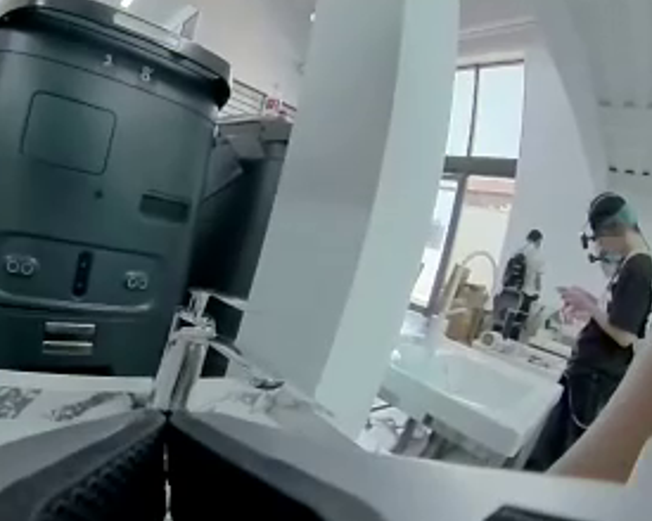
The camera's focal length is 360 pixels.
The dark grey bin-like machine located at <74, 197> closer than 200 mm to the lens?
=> nope
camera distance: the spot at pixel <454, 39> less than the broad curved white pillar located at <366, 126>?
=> nope
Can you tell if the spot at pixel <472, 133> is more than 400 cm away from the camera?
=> yep
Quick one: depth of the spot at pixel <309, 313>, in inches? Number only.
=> 25.7
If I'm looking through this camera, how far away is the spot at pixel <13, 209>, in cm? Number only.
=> 42.4
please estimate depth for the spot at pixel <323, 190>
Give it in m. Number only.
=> 0.670
